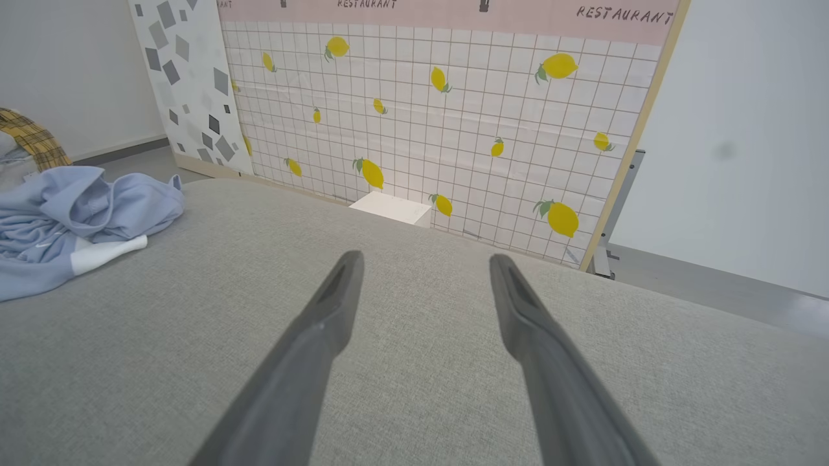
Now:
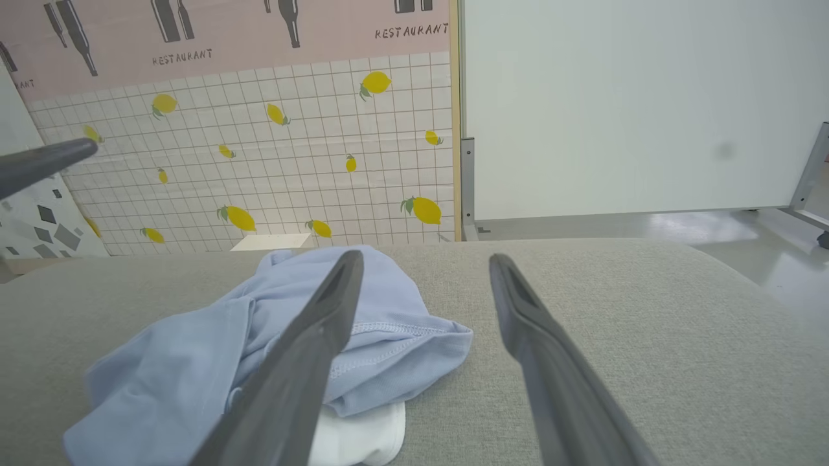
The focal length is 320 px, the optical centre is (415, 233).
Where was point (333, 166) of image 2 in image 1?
[477, 146]
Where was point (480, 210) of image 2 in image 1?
[619, 234]
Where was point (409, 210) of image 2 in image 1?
[543, 212]
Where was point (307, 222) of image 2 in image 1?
[431, 195]
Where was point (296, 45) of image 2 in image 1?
[484, 9]
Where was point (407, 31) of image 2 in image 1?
[618, 13]
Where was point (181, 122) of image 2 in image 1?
[347, 69]
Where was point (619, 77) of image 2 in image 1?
out of view
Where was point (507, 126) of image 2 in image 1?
[693, 148]
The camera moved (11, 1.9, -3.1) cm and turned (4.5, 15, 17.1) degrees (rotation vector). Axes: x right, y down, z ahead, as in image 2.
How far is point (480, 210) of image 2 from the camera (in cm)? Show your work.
In image 1: (619, 234)
Lens distortion: small
Without the rotation = (619, 234) rotated by (-4.5, -15, -17.1) degrees = (513, 216)
Shift in x = 513 − 480 = 33 px
Pixels from centre = 513 − 415 = 98 px
Depth = (focal length × move right − pixels from centre × move ahead) / shift = (320 × 11 − 98 × (-3.1)) / 33 = (3520 − (-303.8)) / 33 = 3823.8 / 33 = 115.9 cm
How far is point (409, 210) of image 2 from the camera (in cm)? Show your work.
In image 1: (543, 212)
Lens distortion: small
Without the rotation = (543, 212) rotated by (-4.5, -15, -17.1) degrees = (447, 215)
Shift in x = 447 − 409 = 38 px
Pixels from centre = 447 − 415 = 32 px
Depth = (focal length × move right − pixels from centre × move ahead) / shift = (320 × 11 − 32 × (-3.1)) / 38 = (3520 − (-99.2)) / 38 = 3619.2 / 38 = 95.2 cm
